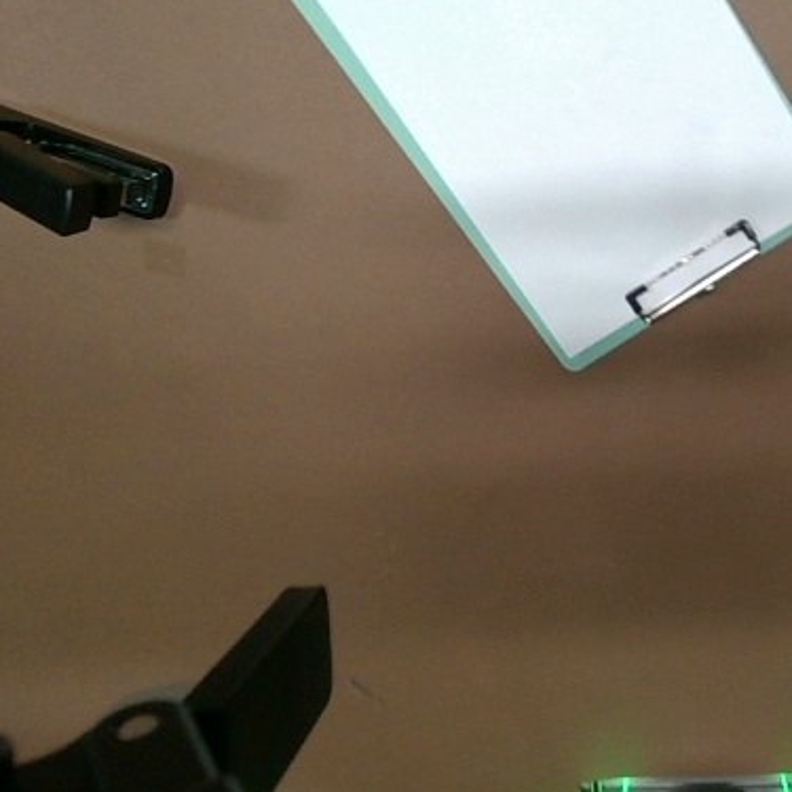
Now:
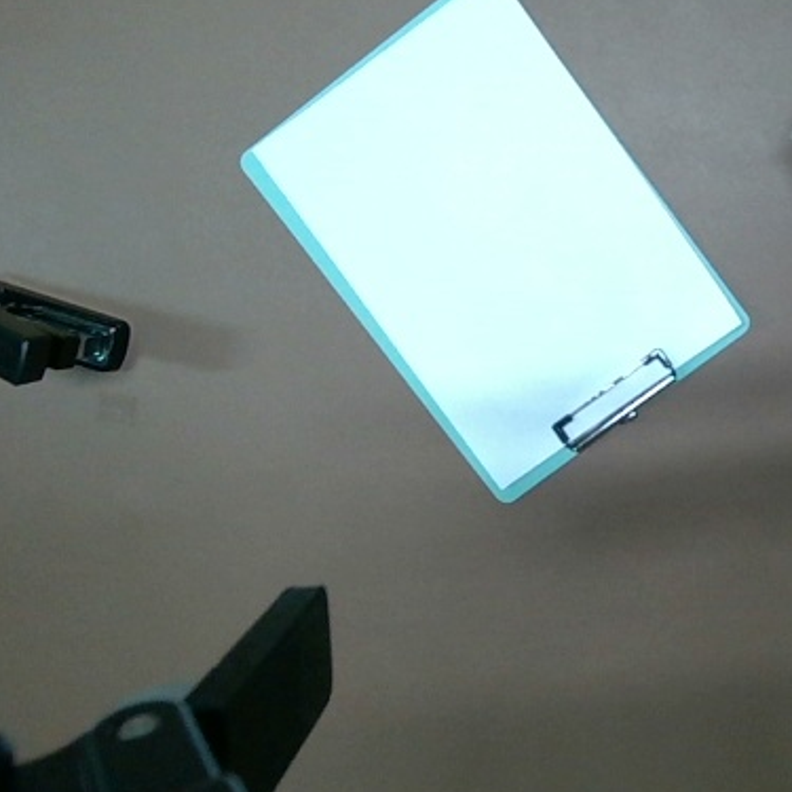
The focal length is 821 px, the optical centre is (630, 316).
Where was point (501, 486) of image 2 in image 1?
[569, 355]
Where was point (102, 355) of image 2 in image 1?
[145, 202]
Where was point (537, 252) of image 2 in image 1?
[618, 107]
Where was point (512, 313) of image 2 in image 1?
[587, 173]
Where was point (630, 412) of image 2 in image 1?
[708, 286]
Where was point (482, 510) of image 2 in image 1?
[547, 376]
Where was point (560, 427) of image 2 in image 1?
[634, 297]
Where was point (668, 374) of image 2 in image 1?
[752, 247]
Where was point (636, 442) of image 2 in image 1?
[713, 312]
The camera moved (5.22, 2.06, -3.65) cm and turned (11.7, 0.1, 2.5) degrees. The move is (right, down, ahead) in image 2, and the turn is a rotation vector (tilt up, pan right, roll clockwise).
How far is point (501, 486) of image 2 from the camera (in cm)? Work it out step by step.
Same point in image 1: (569, 355)
Lens distortion: small
Corrected for the turn = (569, 355) rotated by (-11.7, -0.1, -2.5) degrees = (571, 530)
Shift in x = 571 - 501 = 70 px
Pixels from centre = 571 - 630 = -59 px
Depth = (focal length * move right - pixels from centre * move ahead) / shift = (821 * 5.22 - (-59) * (-3.65)) / 70 = (4285.62 - 215.35) / 70 = 4070.27 / 70 = 58.1 cm
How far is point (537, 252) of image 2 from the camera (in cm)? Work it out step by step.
Same point in image 1: (618, 107)
Lens distortion: small
Corrected for the turn = (618, 107) rotated by (-11.7, -0.1, -2.5) degrees = (612, 280)
Shift in x = 612 - 537 = 75 px
Pixels from centre = 612 - 630 = -18 px
Depth = (focal length * move right - pixels from centre * move ahead) / shift = (821 * 5.22 - (-18) * (-3.65)) / 75 = (4285.62 - 65.7) / 75 = 4219.92 / 75 = 56.3 cm
